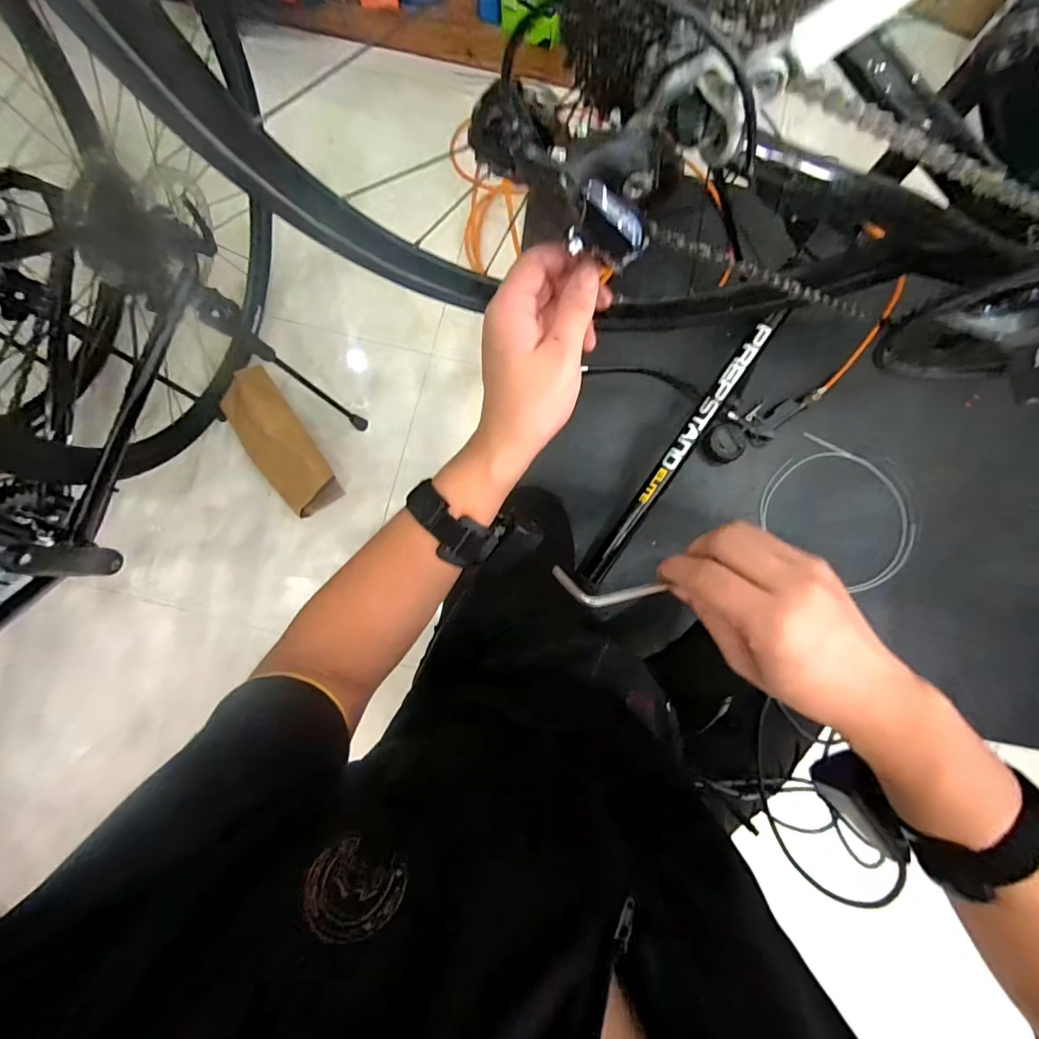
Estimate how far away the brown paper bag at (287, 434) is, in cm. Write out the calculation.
Edges: (234, 378), (322, 509)
Real size ≈ 28.2 cm
Size in the image = sqrt((322 - 234)^2 + (509 - 378)^2) = 158 px
Focal length ≈ 470 px
Distance = focal length * real size / size in the image = 470 * 28.2 / 158 = 83.9 cm
